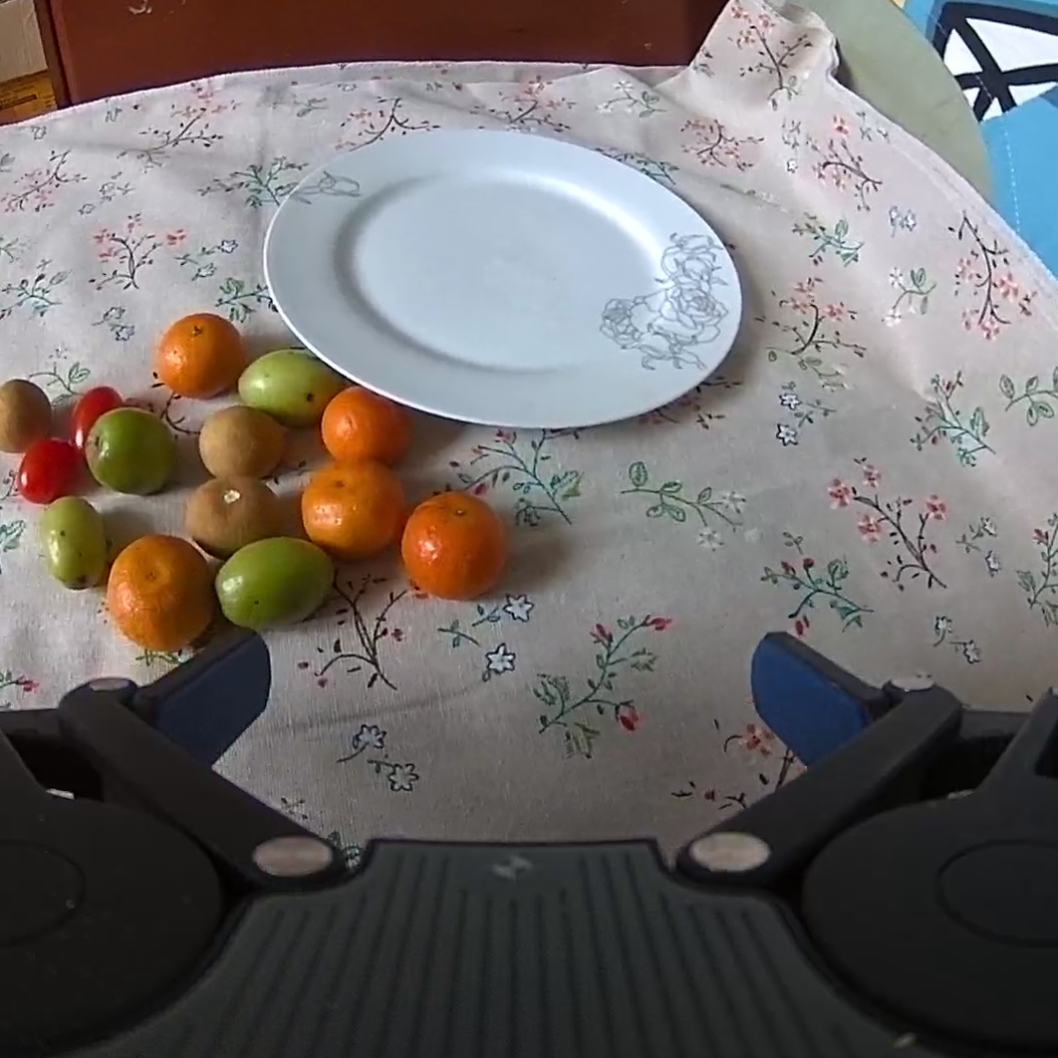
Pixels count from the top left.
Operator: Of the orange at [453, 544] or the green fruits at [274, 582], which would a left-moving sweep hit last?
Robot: the green fruits
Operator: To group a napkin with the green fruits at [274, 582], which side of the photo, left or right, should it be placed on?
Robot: left
